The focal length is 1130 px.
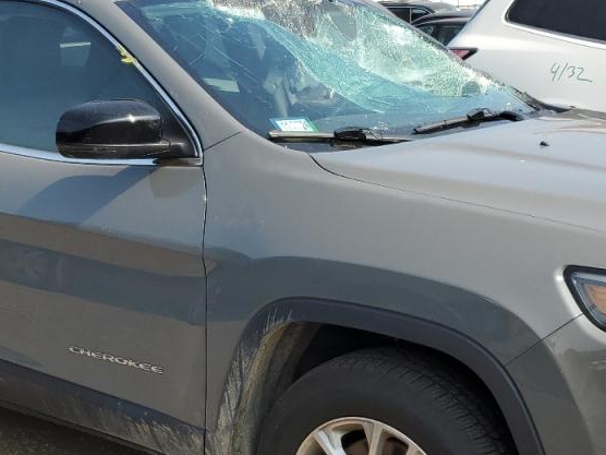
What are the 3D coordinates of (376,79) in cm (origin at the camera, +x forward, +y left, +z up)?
(374, -24, 48)

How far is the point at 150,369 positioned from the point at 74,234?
0.47m

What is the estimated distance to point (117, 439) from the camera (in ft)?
11.5

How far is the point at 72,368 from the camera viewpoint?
3.50 meters

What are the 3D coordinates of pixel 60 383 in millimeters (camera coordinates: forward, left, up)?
(3560, 768, -494)

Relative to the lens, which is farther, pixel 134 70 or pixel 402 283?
pixel 134 70

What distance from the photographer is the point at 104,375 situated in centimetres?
342

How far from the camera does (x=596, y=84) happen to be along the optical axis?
22.2ft

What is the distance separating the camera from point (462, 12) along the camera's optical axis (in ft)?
59.9

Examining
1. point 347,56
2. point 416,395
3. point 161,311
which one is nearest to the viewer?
point 416,395

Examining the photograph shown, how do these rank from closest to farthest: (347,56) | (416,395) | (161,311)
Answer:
(416,395), (161,311), (347,56)

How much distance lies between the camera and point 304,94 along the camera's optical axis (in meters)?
3.46

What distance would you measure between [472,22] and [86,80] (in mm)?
4437

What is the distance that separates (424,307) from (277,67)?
1.16m

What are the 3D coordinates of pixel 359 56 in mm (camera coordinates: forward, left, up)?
(3835, -189, 573)

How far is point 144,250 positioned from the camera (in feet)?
10.6

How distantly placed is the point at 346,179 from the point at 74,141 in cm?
78

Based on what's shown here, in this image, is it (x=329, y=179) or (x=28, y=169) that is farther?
(x=28, y=169)

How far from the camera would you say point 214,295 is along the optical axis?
3.08 m

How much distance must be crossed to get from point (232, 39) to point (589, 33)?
3.92 meters

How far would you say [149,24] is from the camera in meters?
3.50

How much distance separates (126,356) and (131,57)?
35.1 inches

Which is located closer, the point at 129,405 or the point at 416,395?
the point at 416,395
